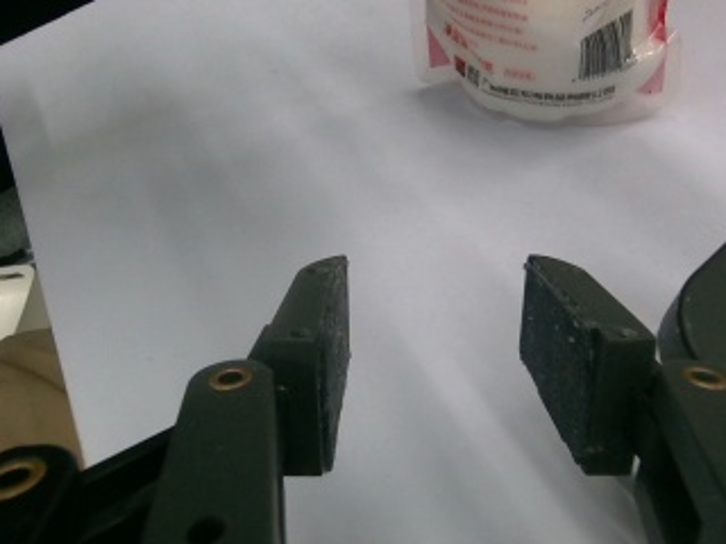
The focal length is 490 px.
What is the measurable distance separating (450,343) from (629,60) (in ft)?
0.428

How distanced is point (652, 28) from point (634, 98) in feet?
0.150

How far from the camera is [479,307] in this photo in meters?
0.191

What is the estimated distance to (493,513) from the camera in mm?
153

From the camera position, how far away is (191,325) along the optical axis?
8.68 inches

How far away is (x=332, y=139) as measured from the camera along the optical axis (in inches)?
10.17

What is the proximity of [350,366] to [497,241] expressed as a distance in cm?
8.0

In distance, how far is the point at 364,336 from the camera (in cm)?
19.6

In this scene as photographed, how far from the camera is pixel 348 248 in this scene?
0.725 feet

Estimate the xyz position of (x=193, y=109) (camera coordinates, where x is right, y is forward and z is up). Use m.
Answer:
(-0.099, 0.299, 0.096)

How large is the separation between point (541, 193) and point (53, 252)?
0.246m

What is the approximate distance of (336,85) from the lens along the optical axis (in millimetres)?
279

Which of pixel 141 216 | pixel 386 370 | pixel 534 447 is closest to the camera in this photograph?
pixel 534 447

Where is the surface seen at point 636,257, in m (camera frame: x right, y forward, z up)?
(0.107, 0.185, 0.006)

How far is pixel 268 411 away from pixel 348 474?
0.392 ft

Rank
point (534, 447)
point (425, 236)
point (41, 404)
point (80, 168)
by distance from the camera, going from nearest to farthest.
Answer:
point (534, 447)
point (425, 236)
point (41, 404)
point (80, 168)

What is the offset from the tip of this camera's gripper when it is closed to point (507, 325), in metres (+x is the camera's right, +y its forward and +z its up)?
(0.038, 0.072, -0.014)

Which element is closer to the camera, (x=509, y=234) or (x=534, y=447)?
(x=534, y=447)

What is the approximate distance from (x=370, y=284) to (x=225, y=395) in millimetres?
144

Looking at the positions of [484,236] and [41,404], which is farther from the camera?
[41,404]

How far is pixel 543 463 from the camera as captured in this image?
156 millimetres

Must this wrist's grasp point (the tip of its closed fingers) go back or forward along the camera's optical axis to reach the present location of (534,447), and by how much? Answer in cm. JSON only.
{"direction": "forward", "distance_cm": 4.8}

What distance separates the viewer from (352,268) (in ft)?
0.705

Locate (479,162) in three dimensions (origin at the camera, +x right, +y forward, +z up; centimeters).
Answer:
(5.5, 22.8, 5.2)

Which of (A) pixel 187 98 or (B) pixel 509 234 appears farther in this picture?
(A) pixel 187 98

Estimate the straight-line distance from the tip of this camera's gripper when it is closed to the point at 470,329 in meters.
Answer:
0.081

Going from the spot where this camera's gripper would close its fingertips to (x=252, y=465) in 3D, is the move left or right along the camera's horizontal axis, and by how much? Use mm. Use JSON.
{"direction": "left", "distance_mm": 29}
